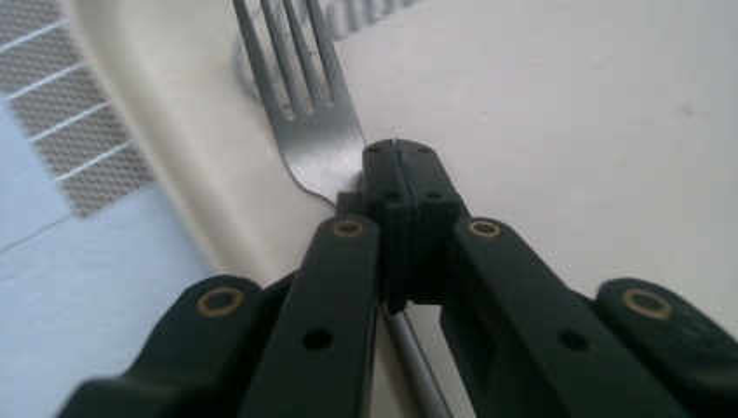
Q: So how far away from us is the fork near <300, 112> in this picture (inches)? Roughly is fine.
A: 4
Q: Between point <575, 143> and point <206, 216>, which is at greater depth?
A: point <575, 143>
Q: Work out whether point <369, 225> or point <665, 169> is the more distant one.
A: point <665, 169>
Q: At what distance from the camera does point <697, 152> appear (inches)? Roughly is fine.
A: 5
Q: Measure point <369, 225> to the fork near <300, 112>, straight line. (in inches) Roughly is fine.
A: 2
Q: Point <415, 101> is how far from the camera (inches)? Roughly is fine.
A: 4
